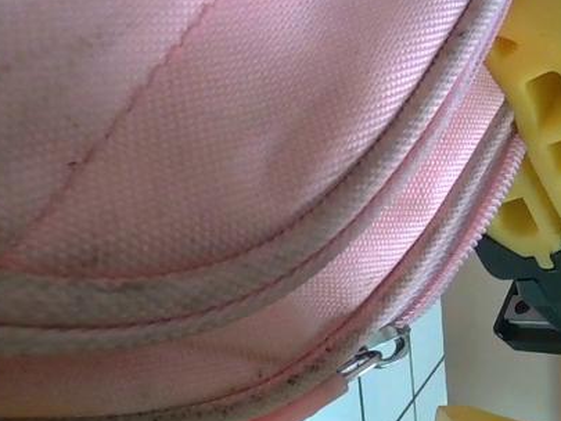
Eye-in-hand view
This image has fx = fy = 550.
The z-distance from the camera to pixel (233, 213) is 7.5 centimetres.
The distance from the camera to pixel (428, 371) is 51.3 centimetres.
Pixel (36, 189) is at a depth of 6.4 centimetres.
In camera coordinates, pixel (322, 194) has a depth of 8.1 centimetres.
